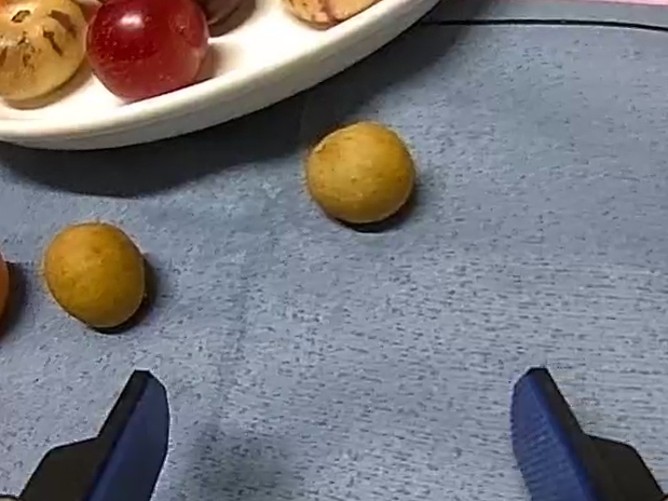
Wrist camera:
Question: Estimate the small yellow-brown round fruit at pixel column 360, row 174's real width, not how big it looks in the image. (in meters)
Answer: 0.027 m

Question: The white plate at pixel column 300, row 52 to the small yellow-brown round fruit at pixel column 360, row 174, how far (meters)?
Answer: 0.036 m

